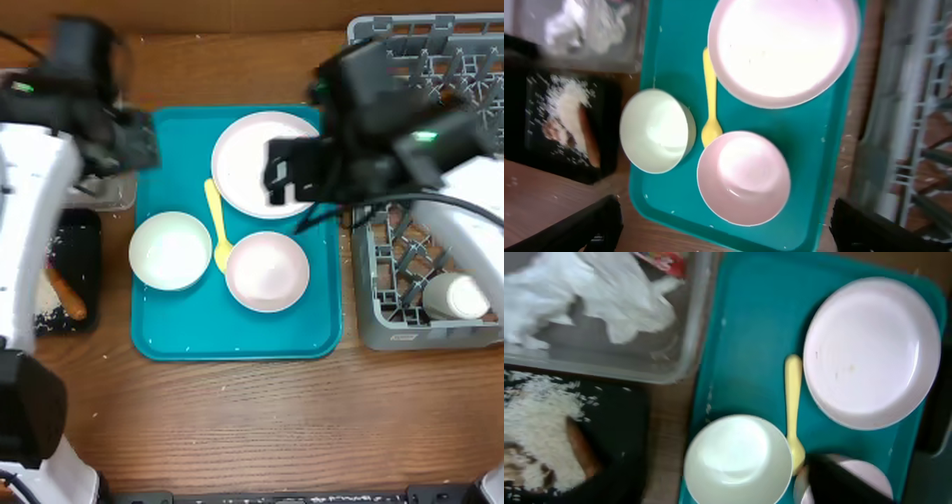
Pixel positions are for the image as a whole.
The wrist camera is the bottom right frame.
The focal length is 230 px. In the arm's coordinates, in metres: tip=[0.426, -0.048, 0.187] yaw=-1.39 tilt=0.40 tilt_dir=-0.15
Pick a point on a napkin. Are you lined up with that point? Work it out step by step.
Napkin: pixel (589, 294)
Spot straight below the gripper: (706, 394)
Error right in the picture ≈ -0.125 m
Error up in the picture ≈ 0.110 m
Picture right, in the arm's axes = (cos(yaw), sin(yaw)) = (cos(-1.39), sin(-1.39)) = (0.180, -0.984)
Picture up, in the arm's axes = (-sin(yaw), cos(yaw)) = (0.984, 0.180)
Move = error right * picture right + error up * picture up = -0.125 * (0.180, -0.984) + 0.110 * (0.984, 0.180) = (0.086, 0.143) m
Goal = tip + move = (0.426, -0.048) + (0.086, 0.143) = (0.512, 0.095) m
Distance to move = sqrt(0.086^2 + 0.143^2) = 0.167 m
Lined up (within 0.02 m)? 0.167 >= 0.02, so no
